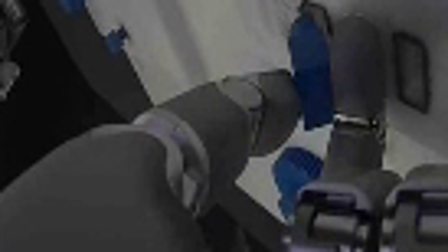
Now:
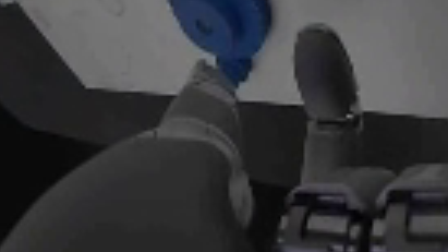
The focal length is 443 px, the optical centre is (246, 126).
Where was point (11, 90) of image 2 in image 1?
[86, 61]
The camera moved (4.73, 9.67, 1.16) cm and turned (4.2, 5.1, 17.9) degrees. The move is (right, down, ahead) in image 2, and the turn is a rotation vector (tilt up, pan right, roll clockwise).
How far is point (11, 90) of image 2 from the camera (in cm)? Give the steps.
Match in image 1: (86, 61)
Lens distortion: too large to triangulate
Depth: about 60.4 cm
